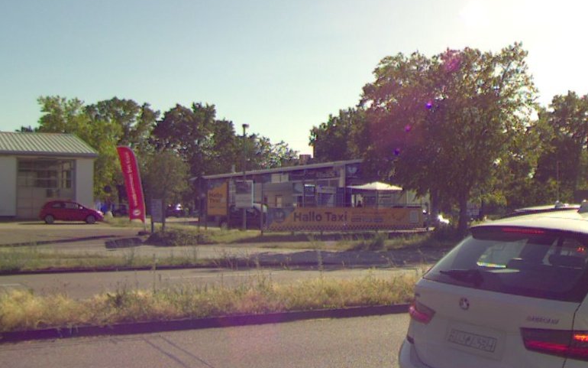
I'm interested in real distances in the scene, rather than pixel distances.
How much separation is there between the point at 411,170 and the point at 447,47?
526cm

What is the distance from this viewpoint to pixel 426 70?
34.5 metres

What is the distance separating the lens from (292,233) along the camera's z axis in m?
33.3

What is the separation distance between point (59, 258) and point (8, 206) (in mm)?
36270

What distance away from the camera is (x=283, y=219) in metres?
34.5

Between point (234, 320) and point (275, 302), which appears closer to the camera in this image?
point (234, 320)

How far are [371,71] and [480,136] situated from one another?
566 cm

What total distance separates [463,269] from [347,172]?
4234cm

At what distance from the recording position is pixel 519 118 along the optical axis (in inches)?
1255

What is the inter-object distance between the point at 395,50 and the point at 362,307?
2282 cm

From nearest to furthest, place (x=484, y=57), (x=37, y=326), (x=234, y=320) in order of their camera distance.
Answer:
(x=37, y=326), (x=234, y=320), (x=484, y=57)

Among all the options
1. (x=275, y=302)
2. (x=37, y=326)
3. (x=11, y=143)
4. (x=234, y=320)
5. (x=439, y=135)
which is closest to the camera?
(x=37, y=326)

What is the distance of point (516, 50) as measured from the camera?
32620 millimetres

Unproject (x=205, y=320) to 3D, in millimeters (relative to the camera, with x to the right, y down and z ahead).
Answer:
(-1023, 1536, 8932)

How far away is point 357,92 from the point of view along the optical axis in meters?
31.8

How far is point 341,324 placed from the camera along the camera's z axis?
8914 mm

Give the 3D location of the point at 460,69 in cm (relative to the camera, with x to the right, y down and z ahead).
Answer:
(716, -474, 3183)

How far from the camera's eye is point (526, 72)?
31796 millimetres

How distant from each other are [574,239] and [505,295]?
0.45 m

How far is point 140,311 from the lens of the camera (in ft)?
29.0

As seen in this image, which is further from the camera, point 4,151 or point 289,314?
point 4,151

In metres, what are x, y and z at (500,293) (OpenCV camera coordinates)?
(0.99, 0.50, 3.53)

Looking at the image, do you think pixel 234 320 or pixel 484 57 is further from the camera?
pixel 484 57
